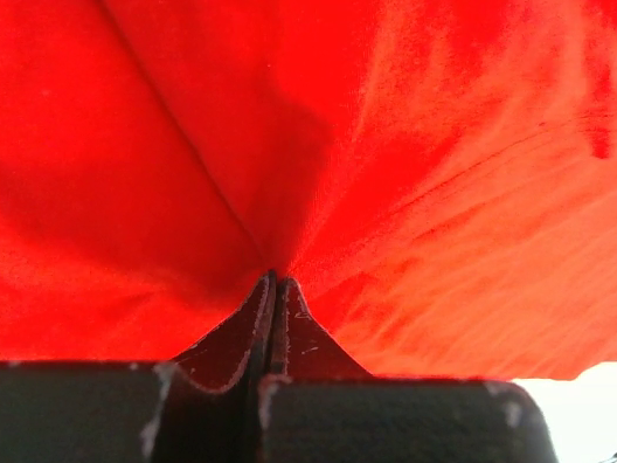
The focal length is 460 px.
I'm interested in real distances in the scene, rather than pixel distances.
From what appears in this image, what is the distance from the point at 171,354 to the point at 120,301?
0.033 m

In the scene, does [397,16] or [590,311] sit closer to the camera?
[397,16]

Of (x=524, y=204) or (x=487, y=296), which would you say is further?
(x=487, y=296)

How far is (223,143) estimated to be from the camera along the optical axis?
0.124m

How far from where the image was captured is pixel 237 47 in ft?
0.361

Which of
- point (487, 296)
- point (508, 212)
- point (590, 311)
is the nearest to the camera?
point (508, 212)

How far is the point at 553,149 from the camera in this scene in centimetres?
19.0

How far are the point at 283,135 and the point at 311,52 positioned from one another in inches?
0.93

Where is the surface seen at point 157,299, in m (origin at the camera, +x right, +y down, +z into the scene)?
(-0.048, 0.022, 0.144)

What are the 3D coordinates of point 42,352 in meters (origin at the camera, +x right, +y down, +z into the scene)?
(-0.081, 0.037, 0.136)

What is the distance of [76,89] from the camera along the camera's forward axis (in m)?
0.100

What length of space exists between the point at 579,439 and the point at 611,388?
0.414 ft

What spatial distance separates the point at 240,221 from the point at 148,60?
0.182ft

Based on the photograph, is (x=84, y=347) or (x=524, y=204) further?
(x=524, y=204)

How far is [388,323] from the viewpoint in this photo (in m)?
0.210

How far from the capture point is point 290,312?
0.356 feet

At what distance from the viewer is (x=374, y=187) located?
0.155 meters

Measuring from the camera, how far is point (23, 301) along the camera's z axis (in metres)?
0.123

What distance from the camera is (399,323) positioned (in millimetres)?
214

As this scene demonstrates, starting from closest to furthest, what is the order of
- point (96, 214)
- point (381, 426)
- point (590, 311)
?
point (381, 426)
point (96, 214)
point (590, 311)

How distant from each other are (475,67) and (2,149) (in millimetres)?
133

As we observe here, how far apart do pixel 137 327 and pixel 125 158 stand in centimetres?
6.1

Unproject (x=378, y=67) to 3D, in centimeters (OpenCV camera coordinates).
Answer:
(1.9, -4.6, 12.7)
